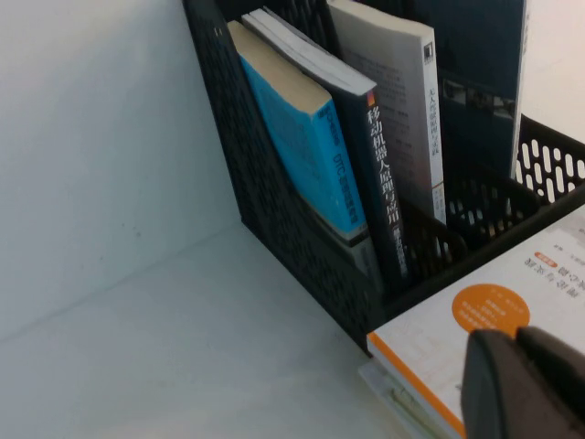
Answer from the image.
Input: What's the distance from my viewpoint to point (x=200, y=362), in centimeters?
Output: 51 centimeters
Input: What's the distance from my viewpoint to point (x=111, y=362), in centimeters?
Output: 52 centimeters
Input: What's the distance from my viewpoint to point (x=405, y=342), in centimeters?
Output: 40 centimeters
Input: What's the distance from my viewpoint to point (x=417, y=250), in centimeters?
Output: 48 centimeters
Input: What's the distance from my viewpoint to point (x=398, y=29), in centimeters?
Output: 36 centimeters
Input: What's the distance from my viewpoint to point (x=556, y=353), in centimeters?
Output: 10 centimeters
